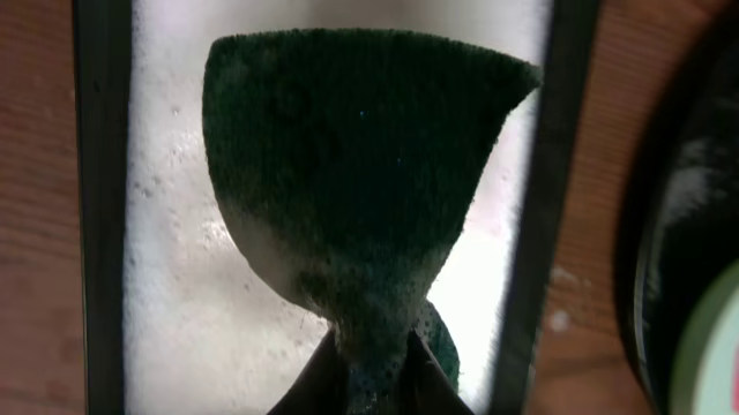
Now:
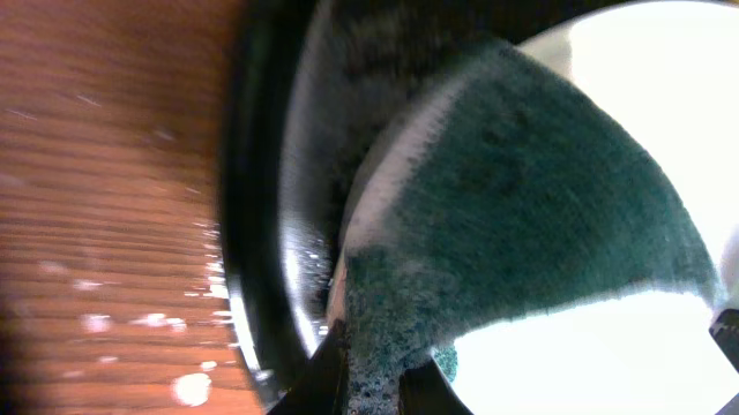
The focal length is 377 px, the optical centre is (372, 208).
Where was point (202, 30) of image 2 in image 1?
[631, 129]
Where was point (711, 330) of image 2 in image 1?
out of view
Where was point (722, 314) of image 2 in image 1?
out of view
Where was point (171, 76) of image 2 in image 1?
[613, 148]
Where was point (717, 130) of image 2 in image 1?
out of view
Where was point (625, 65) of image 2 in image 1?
out of view
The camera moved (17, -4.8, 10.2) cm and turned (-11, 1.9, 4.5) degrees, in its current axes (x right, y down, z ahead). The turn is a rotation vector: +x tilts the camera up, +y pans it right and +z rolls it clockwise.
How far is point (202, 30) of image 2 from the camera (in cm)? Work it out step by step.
Same point in image 1: (631, 129)
Lens distortion: small
Corrected for the turn = (631, 129) rotated by (11, -1.9, -4.5) degrees = (619, 31)
Disparity in x = 619 − 202 = 417 px
Pixels from centre = 619 − 372 = 247 px
Depth = (focal length × move right − pixels from centre × move ahead) ÷ disparity = (377 × 17 − 247 × 10.2) ÷ 417 = (6409 − 2519.4) ÷ 417 = 3889.6 ÷ 417 = 9.3 cm
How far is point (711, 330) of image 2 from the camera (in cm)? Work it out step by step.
Same point in image 1: out of view, so can't triangulate
Depth ≈ 15.8 cm
